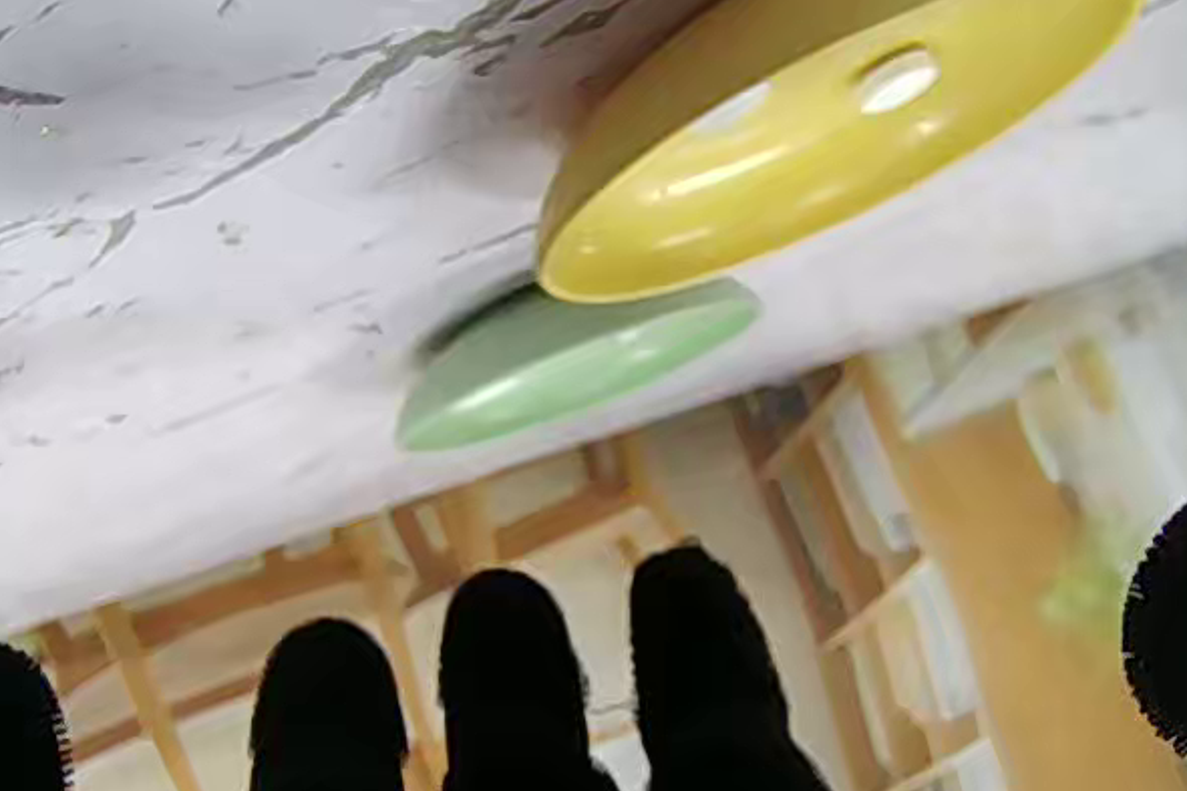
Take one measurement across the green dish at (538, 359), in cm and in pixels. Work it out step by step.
Real span ≈ 8.2 cm
Edges: (403, 408), (729, 280)
Apparent span = sqrt((729 - 403)^2 + (408 - 280)^2) = 350 px
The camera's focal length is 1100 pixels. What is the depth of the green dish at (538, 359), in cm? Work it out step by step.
Depth = focal length * real span / apparent span = 1100 * 8.2 / 350 = 25.8 cm
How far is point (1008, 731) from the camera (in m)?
0.755
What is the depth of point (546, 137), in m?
0.173
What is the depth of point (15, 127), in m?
0.118
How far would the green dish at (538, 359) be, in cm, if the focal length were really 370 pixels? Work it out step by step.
Depth = focal length * real span / apparent span = 370 * 8.2 / 350 = 8.7 cm
